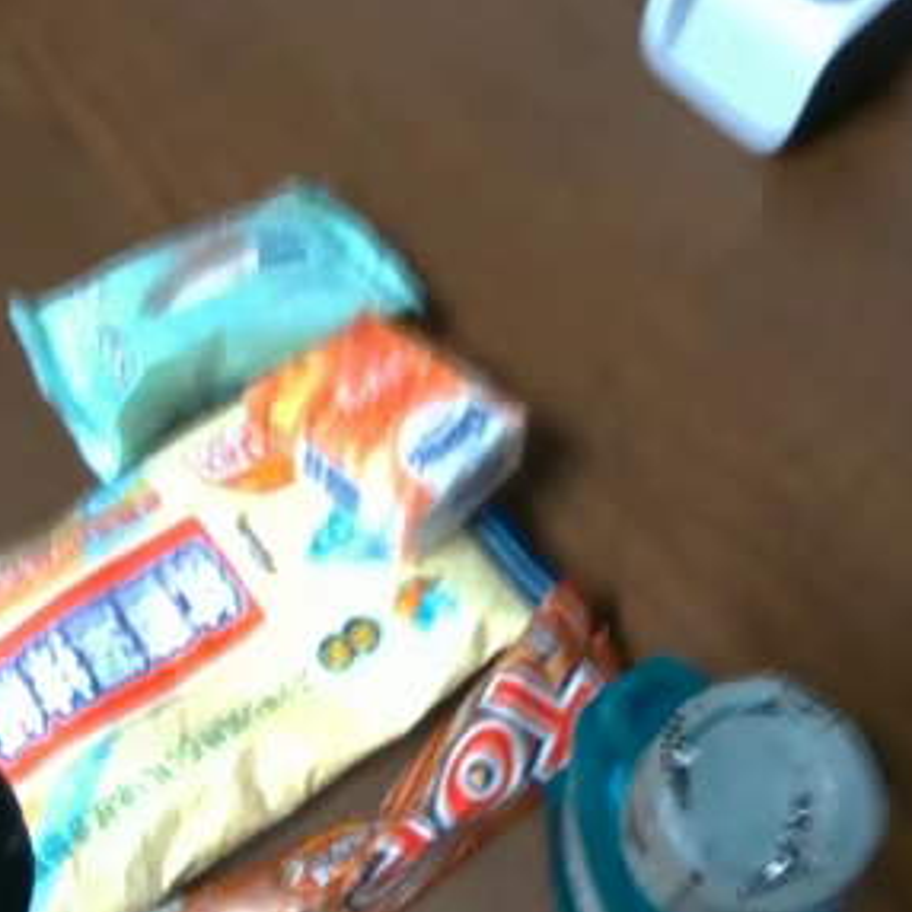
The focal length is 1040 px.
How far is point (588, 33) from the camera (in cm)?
45.9
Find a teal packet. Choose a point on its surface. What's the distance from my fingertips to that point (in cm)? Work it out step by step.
Where the fingertips would meet: at (520, 841), depth ≈ 9.5 cm
Teal packet: at (161, 333), depth ≈ 33.6 cm
Ahead = object depth - fingertip depth = 33.6 - 9.5 = 24.1 cm
Right of the fingertips ≈ -11.7 cm
Down from the fingertips ≈ -7.6 cm
Straight-line distance = sqrt(ahead^2 + right^2 + down^2) = sqrt(24.1^2 + (-11.7)^2 + (-7.6)^2) = 27.8 cm
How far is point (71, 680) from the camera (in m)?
0.28
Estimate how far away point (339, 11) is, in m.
0.46
